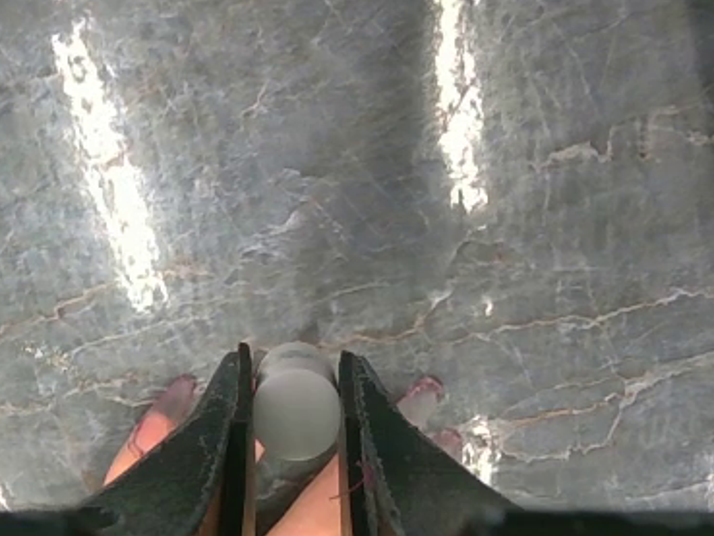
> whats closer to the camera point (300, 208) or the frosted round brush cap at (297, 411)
frosted round brush cap at (297, 411)
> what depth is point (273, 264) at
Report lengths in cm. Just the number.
17.2
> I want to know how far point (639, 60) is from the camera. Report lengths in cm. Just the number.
15.3
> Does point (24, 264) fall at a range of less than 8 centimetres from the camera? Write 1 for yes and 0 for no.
0
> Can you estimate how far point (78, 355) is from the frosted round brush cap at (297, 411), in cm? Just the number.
7.9
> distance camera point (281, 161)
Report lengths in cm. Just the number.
16.1
